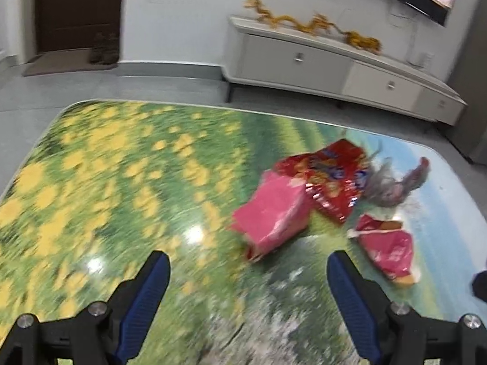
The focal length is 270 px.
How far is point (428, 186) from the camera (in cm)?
30.6
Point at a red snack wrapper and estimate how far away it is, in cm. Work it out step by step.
Position in the image: (275, 214)
Edge pixels: (255, 191), (288, 239)
Apparent size = √((288 - 255)² + (239 - 191)²) = 58 px
Actual size ≈ 4.1 cm
Distance = focal length · actual size / apparent size = 270 · 4.1 / 58 = 19.1 cm
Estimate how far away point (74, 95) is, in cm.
116.6
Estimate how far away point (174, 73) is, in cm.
145.9
